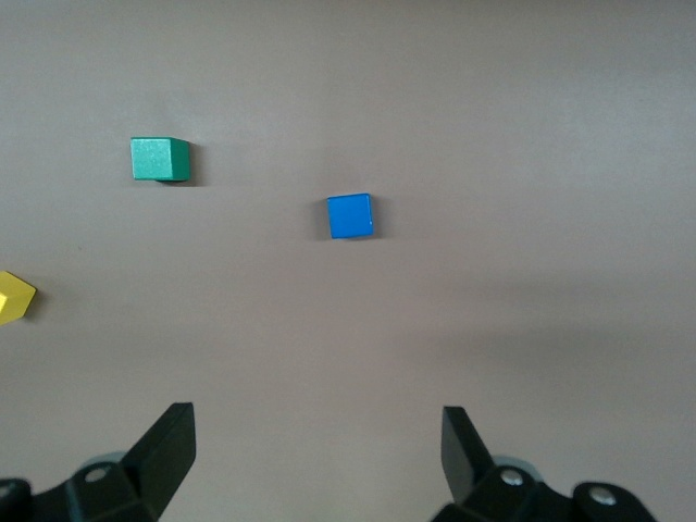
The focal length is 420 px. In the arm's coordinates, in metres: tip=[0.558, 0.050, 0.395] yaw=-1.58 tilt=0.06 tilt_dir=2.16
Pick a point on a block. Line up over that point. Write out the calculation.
Block: pixel (160, 158)
Where the gripper would land: (353, 263)
Error right in the image ≈ -0.226 m
Error up in the image ≈ 0.136 m
Image right, in the arm's axes = (cos(yaw), sin(yaw)) = (cos(-1.58), sin(-1.58)) = (-0.009, -1.000)
Image up, in the arm's axes = (-sin(yaw), cos(yaw)) = (1.000, -0.009)
Move = error right × image right + error up × image up = -0.226 × (-0.009, -1.000) + 0.136 × (1.000, -0.009) = (0.138, 0.225) m
Goal = tip + move = (0.558, 0.050) + (0.138, 0.225) = (0.696, 0.275) m
Distance to move = √(0.138² + 0.225²) = 0.264 m
Lined up before the move (within 0.02 m)? 0.264 ≥ 0.02, so no
